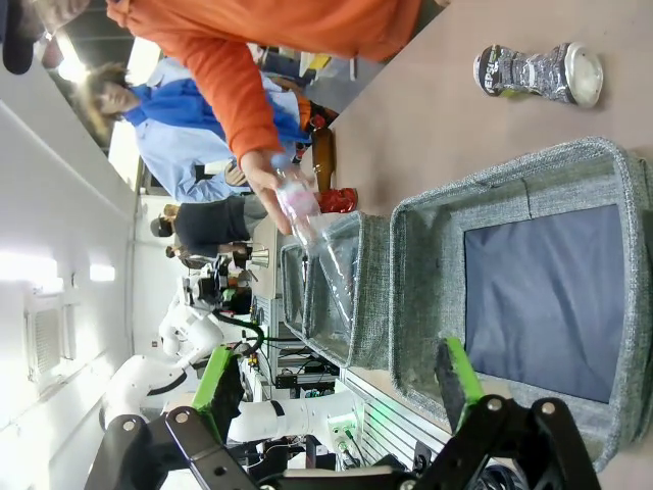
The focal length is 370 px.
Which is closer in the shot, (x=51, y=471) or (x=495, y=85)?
(x=495, y=85)

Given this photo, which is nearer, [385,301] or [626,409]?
[626,409]

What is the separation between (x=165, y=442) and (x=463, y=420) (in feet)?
0.285

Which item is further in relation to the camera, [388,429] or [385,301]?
[388,429]

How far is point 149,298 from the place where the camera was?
16.811ft

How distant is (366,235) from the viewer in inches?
18.94

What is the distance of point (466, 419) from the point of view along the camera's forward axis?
3.58 inches

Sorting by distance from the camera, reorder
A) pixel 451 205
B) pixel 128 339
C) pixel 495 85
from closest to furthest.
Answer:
pixel 495 85 → pixel 451 205 → pixel 128 339

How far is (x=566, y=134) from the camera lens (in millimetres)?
280

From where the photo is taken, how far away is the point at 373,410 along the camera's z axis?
90.9 centimetres

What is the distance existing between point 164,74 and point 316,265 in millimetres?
1017

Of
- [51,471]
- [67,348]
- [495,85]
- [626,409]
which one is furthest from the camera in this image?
[67,348]

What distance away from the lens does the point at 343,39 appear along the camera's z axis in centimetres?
63.1

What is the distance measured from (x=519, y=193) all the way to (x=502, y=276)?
0.087 metres

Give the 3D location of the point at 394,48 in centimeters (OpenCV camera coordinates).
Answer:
(14.1, -42.2, 67.9)

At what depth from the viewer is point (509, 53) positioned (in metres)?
0.289

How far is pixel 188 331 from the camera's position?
3.382 feet

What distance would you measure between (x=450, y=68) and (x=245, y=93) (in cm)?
35.5

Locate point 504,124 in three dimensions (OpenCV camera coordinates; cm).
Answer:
(19.7, -14.1, 36.0)

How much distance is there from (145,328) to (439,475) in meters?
5.812

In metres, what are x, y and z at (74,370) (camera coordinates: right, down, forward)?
(-2.384, 1.121, 2.805)

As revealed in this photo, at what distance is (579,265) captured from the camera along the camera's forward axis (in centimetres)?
26.1

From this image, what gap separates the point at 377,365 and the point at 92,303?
3970mm
